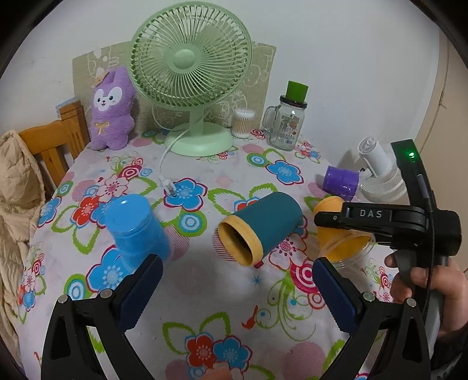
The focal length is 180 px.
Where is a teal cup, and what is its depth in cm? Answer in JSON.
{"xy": [260, 228], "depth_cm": 20.0}
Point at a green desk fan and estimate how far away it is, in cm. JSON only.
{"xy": [190, 73], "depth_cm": 22.5}
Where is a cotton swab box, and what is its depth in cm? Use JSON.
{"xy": [243, 123], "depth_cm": 45.1}
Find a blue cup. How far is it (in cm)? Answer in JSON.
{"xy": [137, 228], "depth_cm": 15.1}
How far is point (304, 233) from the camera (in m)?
0.272
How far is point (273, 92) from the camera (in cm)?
47.1
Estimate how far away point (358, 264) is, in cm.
23.8
